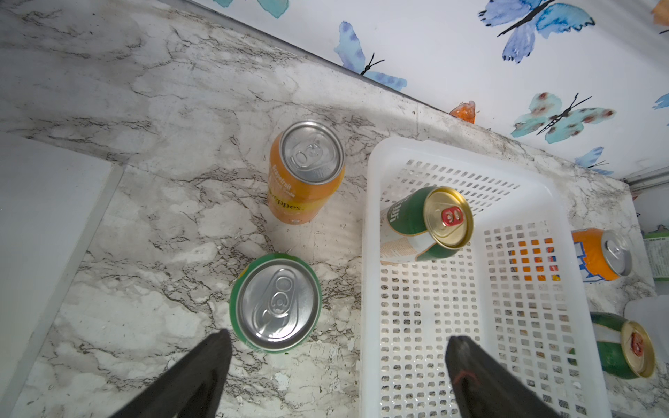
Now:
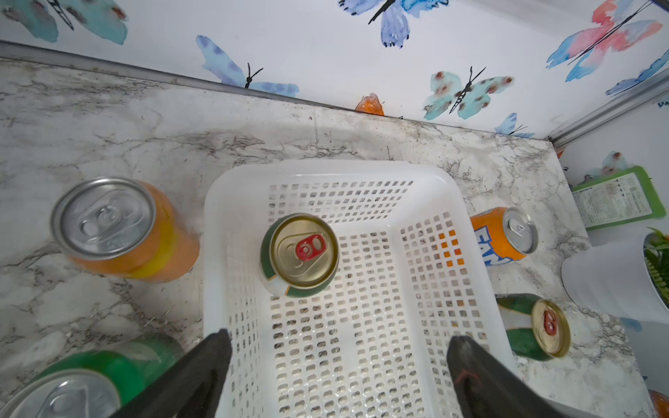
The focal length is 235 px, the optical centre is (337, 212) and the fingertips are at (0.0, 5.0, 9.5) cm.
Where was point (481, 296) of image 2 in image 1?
[573, 303]
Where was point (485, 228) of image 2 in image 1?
[579, 244]
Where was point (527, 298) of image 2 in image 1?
[612, 317]
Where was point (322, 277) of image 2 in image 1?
[457, 244]
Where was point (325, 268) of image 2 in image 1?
[460, 238]
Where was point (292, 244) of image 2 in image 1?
[439, 209]
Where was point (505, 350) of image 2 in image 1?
[595, 359]
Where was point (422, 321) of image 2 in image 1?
[496, 318]
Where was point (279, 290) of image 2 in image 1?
[420, 246]
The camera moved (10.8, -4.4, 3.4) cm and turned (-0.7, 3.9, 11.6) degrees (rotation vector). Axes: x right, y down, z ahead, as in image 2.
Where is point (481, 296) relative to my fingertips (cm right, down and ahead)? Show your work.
In image 1: (573, 303)
Lens distortion: small
With the camera's turn undone = (573, 303) rotated by (0.7, -3.9, -11.6) degrees = (554, 250)
Shift in x = 554 - 481 = 73 px
Pixels from centre = 554 - 337 = 217 px
Depth = (focal length · move right - pixels from centre · move ahead) / shift = (235 · 10.8 - 217 · 3.4) / 73 = (2538 - 737.8) / 73 = 1800.2 / 73 = 24.7 cm
Right of the camera ≈ 15.1 cm
Down from the camera ≈ 8.3 cm
Offset = (right, down, depth) - fingertips = (15.1, 8.3, 24.7) - (0.0, 5.0, 9.5) = (15.1, 3.3, 15.2) cm
Is that point where the fingertips would close? no
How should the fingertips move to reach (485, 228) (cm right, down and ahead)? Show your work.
In image 1: (579, 244)
Lens distortion: small
With the camera's turn undone = (579, 244) rotated by (0.7, -3.9, -11.6) degrees = (549, 195)
Shift in x = 549 - 485 = 64 px
Pixels from centre = 549 - 337 = 212 px
Depth = (focal length · move right - pixels from centre · move ahead) / shift = (235 · 10.8 - 212 · 3.4) / 64 = (2538 - 720.8) / 64 = 1817.2 / 64 = 28.4 cm
Right of the camera ≈ 17.8 cm
Down from the camera ≈ 1.7 cm
Offset = (right, down, depth) - fingertips = (17.8, 1.7, 28.4) - (0.0, 5.0, 9.5) = (17.8, -3.3, 18.9) cm
Is that point where the fingertips would close? no
